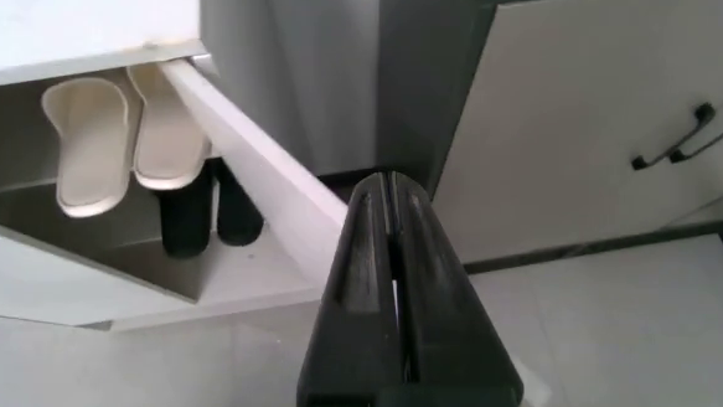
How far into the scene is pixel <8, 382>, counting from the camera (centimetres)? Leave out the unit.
98.3
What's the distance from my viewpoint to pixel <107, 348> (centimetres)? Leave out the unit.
100.6
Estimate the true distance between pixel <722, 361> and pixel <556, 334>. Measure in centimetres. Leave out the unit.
38.7
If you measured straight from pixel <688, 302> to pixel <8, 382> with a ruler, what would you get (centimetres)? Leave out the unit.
169.6
